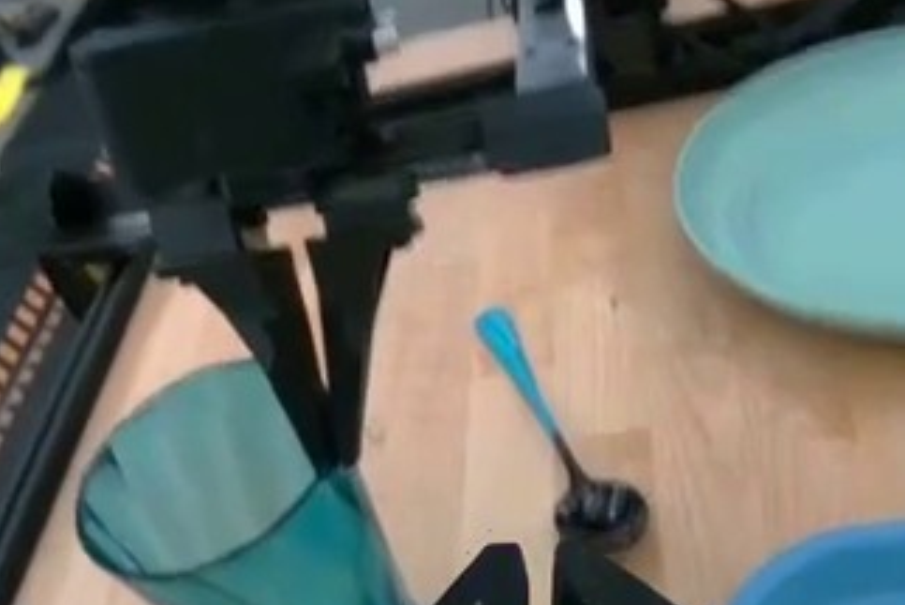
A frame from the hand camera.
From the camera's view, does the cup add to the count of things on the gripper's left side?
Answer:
Yes.
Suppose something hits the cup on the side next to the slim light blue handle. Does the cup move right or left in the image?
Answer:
Left.
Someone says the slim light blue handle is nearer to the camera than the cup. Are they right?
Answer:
No.
